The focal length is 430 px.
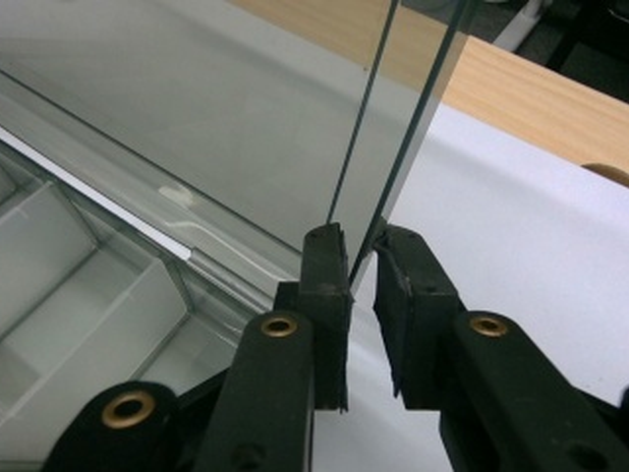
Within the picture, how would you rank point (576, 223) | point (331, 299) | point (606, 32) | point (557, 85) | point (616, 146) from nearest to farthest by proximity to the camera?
point (331, 299) → point (576, 223) → point (616, 146) → point (557, 85) → point (606, 32)

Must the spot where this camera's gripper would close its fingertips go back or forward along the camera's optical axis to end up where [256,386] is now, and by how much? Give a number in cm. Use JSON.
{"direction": "back", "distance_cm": 5.6}

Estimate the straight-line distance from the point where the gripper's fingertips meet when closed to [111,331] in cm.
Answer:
7.1

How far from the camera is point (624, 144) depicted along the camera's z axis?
0.250 m

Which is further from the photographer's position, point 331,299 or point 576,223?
point 576,223

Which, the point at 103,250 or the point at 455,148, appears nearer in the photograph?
the point at 103,250

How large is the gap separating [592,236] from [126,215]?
0.619 ft

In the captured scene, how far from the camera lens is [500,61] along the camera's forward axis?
0.281 m

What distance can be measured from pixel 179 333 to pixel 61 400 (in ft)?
0.151

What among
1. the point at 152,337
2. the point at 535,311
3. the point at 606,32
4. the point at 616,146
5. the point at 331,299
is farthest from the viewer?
the point at 606,32

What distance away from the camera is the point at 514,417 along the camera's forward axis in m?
0.051

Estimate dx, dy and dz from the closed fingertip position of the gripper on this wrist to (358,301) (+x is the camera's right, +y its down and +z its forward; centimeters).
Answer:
(0.6, 1.9, 5.6)

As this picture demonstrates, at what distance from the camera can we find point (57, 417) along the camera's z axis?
0.114 meters

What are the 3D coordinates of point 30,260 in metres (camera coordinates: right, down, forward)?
(-0.095, 0.008, 0.145)

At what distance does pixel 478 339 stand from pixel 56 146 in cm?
14.7

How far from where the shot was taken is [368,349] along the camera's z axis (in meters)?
0.157

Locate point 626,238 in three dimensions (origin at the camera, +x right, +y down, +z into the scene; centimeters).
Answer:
(13.9, 0.1, 18.5)

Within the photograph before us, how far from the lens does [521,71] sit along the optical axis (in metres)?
0.277

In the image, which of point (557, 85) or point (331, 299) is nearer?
point (331, 299)

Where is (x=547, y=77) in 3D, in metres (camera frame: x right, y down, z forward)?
(0.153, -0.104, 0.276)

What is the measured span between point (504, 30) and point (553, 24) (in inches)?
8.20

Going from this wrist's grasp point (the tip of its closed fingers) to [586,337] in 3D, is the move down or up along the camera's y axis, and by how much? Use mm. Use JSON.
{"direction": "down", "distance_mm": 33}

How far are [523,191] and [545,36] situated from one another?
4.804ft

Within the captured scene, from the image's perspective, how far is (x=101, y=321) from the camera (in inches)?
4.45

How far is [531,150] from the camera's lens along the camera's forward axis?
209mm

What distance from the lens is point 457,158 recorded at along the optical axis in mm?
206

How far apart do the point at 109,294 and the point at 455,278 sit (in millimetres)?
135
